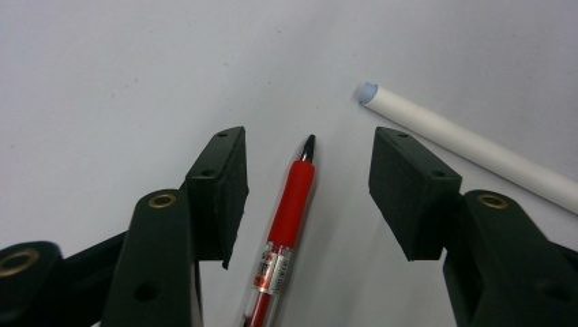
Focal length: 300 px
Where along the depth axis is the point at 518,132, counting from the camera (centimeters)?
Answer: 14.9 centimeters
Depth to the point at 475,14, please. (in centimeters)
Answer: 17.9 centimeters
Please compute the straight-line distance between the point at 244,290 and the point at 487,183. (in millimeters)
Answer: 122 millimeters
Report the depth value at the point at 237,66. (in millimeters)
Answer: 168 millimeters
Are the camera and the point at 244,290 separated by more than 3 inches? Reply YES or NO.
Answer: YES
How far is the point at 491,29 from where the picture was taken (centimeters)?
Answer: 17.5 centimeters
